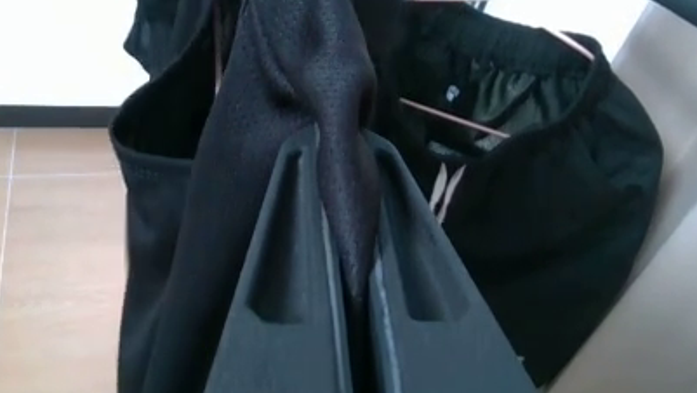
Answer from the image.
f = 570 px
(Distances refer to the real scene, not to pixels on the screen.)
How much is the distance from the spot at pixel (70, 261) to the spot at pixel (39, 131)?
0.55 m.

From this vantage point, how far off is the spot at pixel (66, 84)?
1.66 m.

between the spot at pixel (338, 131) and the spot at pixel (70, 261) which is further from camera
The spot at pixel (70, 261).

